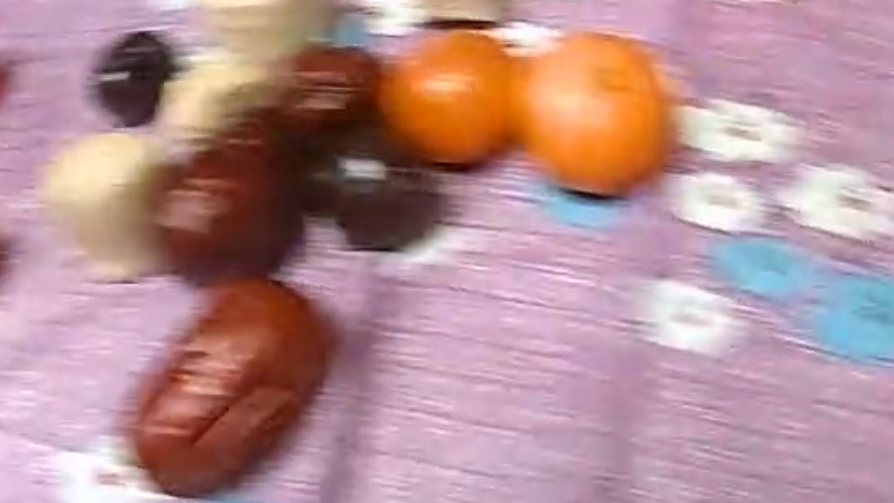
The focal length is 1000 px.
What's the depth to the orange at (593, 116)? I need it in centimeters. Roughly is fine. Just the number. 21
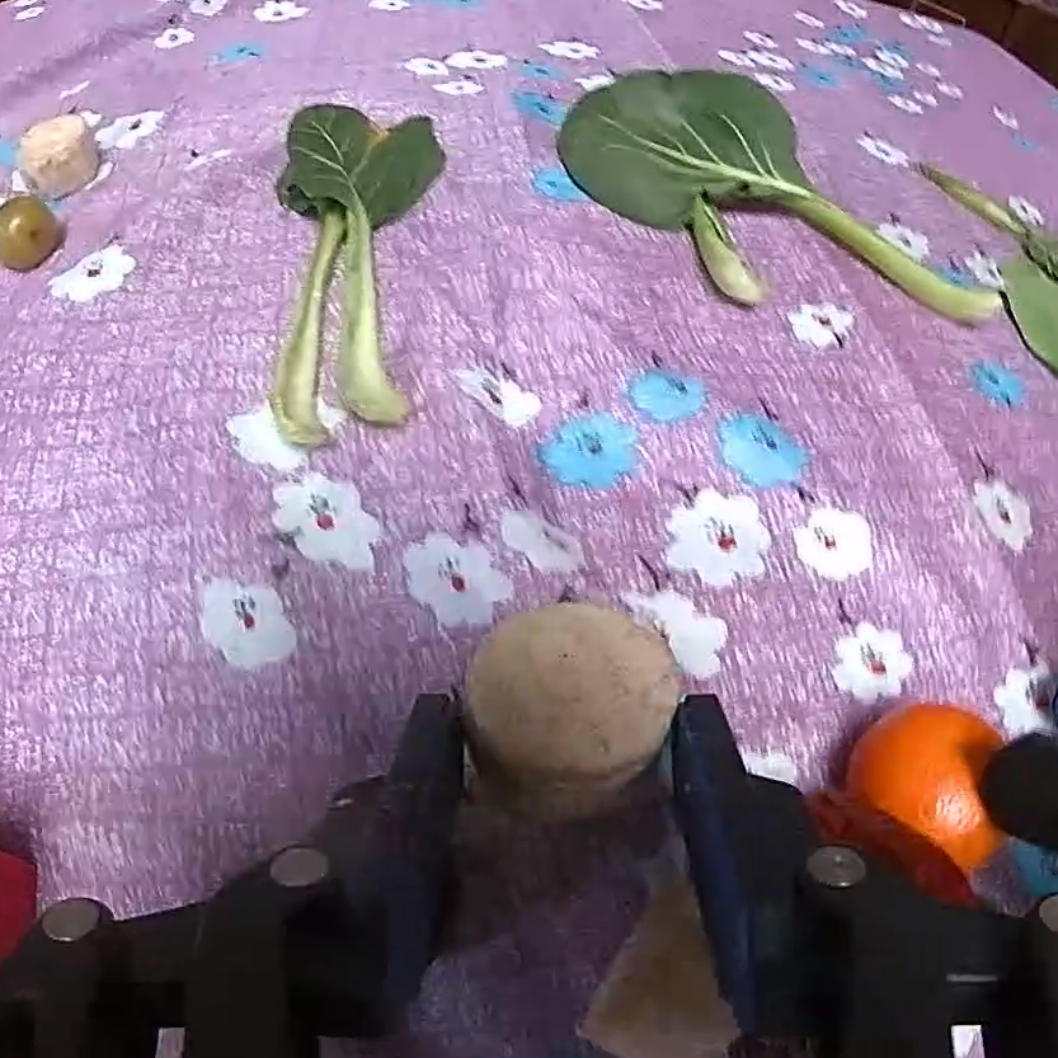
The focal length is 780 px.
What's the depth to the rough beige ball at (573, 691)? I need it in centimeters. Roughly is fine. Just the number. 12
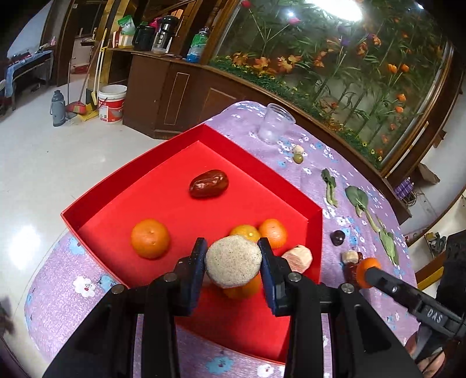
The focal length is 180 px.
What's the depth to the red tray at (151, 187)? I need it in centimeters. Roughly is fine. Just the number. 19
